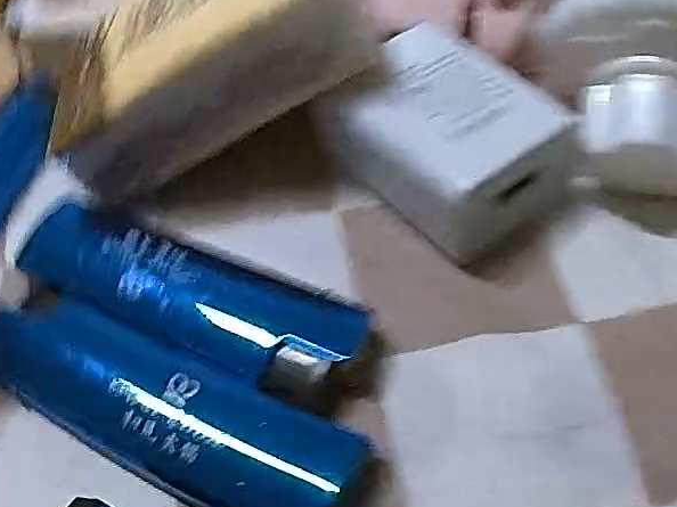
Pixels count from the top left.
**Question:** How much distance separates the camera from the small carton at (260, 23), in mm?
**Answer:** The depth is 121 mm.

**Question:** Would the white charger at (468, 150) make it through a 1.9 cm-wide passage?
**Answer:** no

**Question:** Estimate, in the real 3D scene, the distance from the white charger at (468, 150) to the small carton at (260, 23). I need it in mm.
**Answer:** Just about 46 mm.

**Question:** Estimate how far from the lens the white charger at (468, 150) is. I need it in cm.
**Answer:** The depth is 12.8 cm.

